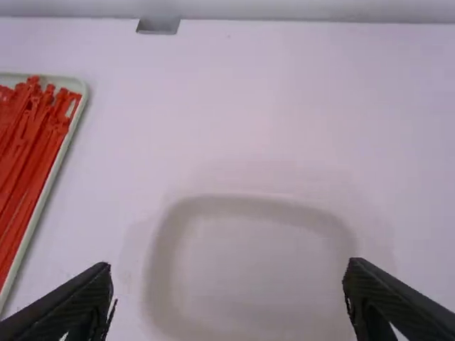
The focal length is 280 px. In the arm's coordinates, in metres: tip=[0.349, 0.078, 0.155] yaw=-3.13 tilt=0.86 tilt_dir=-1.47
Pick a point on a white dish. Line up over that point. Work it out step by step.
White dish: pixel (249, 263)
Spot straight below the gripper: (251, 285)
Offset right in the picture ~ -0.002 m
Offset up in the picture ~ 0.021 m
Picture right, in the arm's axes = (cos(yaw), sin(yaw)) = (cos(-3.13), sin(-3.13)) = (-1.000, -0.012)
Picture up, in the arm's axes = (-sin(yaw), cos(yaw)) = (0.012, -1.000)
Move = offset right * picture right + offset up * picture up = -0.002 * (-1.000, -0.012) + 0.021 * (0.012, -1.000) = (0.002, -0.021) m
Goal = tip + move = (0.349, 0.078) + (0.002, -0.021) = (0.351, 0.057) m
Length of the move = sqrt(0.002**2 + (-0.021)**2) = 0.021 m
Lined up to begin with (within 0.02 m)? 0.021 >= 0.02, so no
